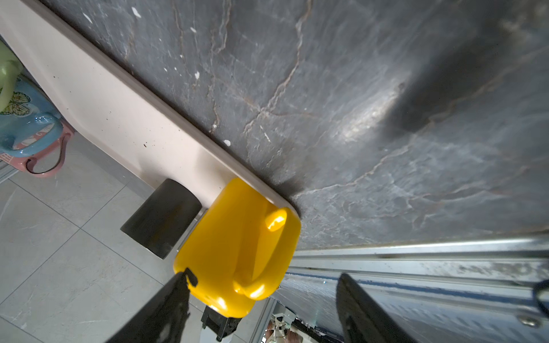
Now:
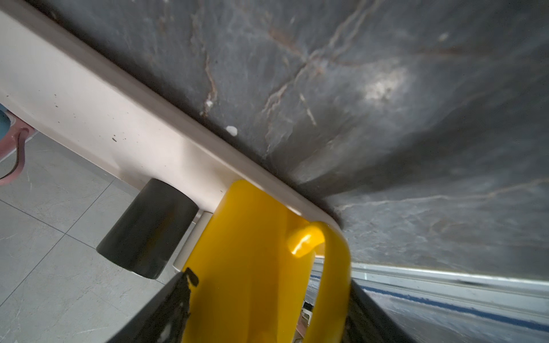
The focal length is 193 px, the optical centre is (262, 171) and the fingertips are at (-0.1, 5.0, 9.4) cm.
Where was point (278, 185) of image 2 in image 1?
[257, 180]
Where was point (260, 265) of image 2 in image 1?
[248, 230]
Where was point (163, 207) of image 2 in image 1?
[174, 201]
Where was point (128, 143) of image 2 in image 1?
[155, 149]
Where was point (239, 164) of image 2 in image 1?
[233, 165]
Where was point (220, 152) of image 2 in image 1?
[222, 157]
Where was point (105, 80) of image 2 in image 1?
[154, 107]
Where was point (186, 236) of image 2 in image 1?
[188, 229]
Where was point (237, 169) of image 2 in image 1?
[233, 169]
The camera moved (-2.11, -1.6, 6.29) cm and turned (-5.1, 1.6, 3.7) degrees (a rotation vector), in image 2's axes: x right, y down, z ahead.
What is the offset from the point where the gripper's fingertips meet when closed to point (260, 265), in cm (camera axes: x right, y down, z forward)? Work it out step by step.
Same point in image 1: (248, 230)
Lens distortion: small
Corrected for the turn = (248, 230) rotated by (5.1, -1.6, -3.7) degrees = (246, 213)
Shift in y = 213 − 265 = -52 px
Pixels from centre = 213 − 171 = 42 px
Depth = (focal length × move down − pixels from centre × move ahead) / shift = (193 × (-1.6) − 42 × 6.29) / (-52) = (-308.8 − 264.18) / (-52) = -572.98 / (-52) = 11.0 cm
Right of the camera ≈ -0.1 cm
Down from the camera ≈ 5.0 cm
From the fingertips = (right, down, depth) − fingertips = (-0.1, 5.0, 11.0) − (-0.1, 5.0, 9.4) = (0.0, 0.0, 1.6) cm
Is that point where the fingertips would close? maybe
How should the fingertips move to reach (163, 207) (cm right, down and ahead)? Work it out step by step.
Same point in image 1: (174, 201)
Lens distortion: small
Corrected for the turn = (174, 201) rotated by (5.1, -1.6, -3.7) degrees = (170, 190)
Shift in y = 190 − 207 = -17 px
Pixels from centre = 190 − 171 = 19 px
Depth = (focal length × move down − pixels from centre × move ahead) / shift = (193 × (-1.6) − 19 × 6.29) / (-17) = (-308.8 − 119.51) / (-17) = -428.31 / (-17) = 25.2 cm
Right of the camera ≈ -12.8 cm
Down from the camera ≈ 4.4 cm
From the fingertips = (right, down, depth) − fingertips = (-12.8, 4.4, 25.2) − (-0.1, 5.0, 9.4) = (-12.7, -0.6, 15.8) cm
Is that point where the fingertips would close? no
